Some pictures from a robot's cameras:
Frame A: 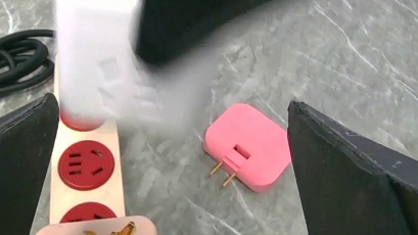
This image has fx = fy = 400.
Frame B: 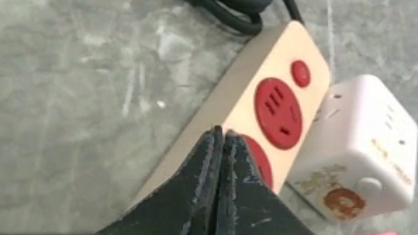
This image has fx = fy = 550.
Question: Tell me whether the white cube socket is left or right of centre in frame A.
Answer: left

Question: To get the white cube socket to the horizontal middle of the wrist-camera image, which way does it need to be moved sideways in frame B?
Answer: left

